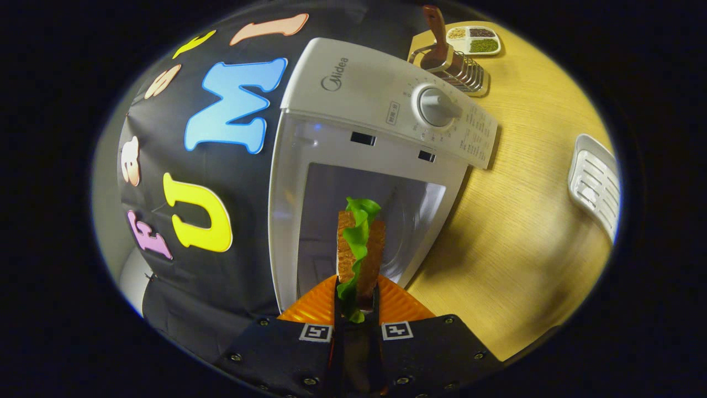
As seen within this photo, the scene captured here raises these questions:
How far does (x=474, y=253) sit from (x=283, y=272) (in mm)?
258

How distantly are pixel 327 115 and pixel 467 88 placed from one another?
0.24 meters

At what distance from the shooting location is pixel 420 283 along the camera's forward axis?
0.966 feet

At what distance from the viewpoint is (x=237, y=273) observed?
52.1 centimetres

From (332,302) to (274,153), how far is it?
12.8 centimetres

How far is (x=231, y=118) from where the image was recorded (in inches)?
14.33

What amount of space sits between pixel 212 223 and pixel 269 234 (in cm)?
50.1

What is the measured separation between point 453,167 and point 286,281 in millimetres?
262

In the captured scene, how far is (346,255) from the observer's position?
11.9 cm

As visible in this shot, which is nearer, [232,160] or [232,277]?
[232,160]

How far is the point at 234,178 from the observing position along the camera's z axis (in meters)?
0.45

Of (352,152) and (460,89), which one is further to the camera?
(460,89)

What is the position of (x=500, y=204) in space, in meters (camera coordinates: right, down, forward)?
(0.191, 0.003, 0.173)

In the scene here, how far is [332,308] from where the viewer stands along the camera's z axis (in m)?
0.08

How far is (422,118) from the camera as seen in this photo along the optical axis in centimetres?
11.9

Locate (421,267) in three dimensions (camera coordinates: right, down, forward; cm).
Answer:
(12.6, 13.9, 29.8)

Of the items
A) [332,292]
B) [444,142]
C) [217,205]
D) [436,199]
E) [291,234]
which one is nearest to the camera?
[332,292]

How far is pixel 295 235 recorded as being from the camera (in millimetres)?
167

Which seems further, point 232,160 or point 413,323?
point 232,160

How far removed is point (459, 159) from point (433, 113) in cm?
7.7

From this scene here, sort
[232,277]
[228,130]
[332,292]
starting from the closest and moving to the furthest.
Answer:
[332,292] → [228,130] → [232,277]

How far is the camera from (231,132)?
1.261 ft

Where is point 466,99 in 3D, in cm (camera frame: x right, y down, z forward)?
(11.3, -11.9, 12.2)
